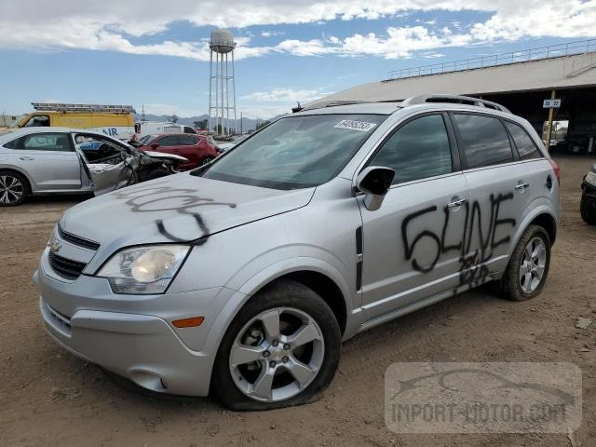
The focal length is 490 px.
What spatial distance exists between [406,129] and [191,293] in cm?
190

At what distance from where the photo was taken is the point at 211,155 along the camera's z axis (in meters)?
17.7

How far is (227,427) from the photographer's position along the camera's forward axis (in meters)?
2.52

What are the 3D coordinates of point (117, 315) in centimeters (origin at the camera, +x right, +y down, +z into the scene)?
(-84, 43, 226)

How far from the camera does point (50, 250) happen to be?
2.82m

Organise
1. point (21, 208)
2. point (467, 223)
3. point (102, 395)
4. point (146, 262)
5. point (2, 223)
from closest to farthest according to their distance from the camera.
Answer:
point (146, 262) → point (102, 395) → point (467, 223) → point (2, 223) → point (21, 208)

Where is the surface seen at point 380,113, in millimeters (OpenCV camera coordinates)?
(573, -768, 3383)

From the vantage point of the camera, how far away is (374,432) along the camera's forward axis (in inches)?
99.7

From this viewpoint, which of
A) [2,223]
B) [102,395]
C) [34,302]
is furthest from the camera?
[2,223]

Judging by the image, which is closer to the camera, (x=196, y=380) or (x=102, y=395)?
(x=196, y=380)

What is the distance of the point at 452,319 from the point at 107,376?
264cm

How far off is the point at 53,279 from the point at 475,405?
242 cm

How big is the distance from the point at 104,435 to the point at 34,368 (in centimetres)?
96

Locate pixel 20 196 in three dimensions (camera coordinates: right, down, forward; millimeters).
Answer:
(-5320, -508, 9305)

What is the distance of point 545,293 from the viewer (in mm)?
4621

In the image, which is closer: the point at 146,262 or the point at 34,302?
the point at 146,262

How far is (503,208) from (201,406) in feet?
8.82

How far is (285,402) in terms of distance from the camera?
266cm

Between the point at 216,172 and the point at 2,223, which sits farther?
the point at 2,223

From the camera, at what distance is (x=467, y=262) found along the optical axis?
362 centimetres

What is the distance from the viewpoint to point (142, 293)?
2266mm

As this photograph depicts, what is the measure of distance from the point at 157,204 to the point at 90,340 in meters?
0.83

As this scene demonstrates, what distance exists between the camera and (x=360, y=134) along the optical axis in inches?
126
